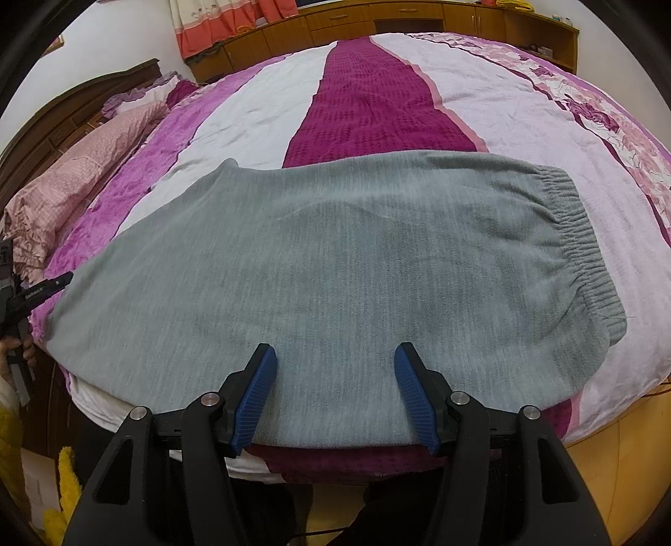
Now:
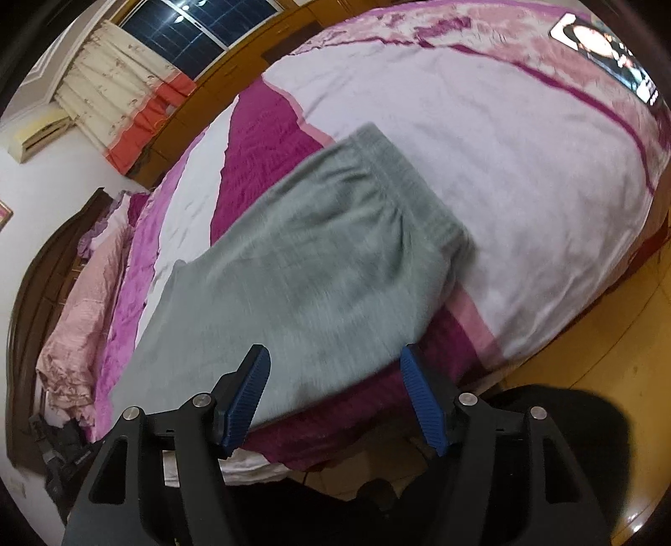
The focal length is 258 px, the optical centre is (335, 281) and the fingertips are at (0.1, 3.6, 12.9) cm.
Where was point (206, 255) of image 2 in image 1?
[284, 173]
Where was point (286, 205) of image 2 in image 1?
[443, 183]
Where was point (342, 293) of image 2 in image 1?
[489, 330]
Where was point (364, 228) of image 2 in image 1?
[538, 273]
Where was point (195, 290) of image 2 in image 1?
[246, 208]
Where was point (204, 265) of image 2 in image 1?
[275, 184]
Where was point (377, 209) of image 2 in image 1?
[556, 263]
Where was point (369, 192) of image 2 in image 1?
[552, 240]
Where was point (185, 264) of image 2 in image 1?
[239, 169]
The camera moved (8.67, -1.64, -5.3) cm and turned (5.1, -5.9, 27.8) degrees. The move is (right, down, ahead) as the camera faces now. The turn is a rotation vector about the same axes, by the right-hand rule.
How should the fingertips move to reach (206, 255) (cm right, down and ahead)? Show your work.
In image 1: (284, 173)
Lens distortion: too large to triangulate
Depth ≈ 24.9 cm
Right of the camera ≈ -13.7 cm
Down from the camera ≈ -2.8 cm
Offset = (right, down, depth) - fingertips = (-13.7, -2.8, 24.9) - (0.1, 3.6, 12.9) = (-13.8, -6.4, 12.0) cm
Between the fingers? no
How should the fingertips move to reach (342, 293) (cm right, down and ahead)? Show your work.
In image 1: (489, 330)
Lens distortion: too large to triangulate
Depth ≈ 14.5 cm
Right of the camera = (x - centre x) * depth / focal length = (342 - 335) * 14.5 / 258 = 0.4 cm
Down from the camera = (y - centre y) * depth / focal length = (293 - 281) * 14.5 / 258 = 0.7 cm
Offset = (right, down, depth) - fingertips = (0.4, 0.7, 14.5) - (0.1, 3.6, 12.9) = (0.3, -2.9, 1.6) cm
Between the fingers? no
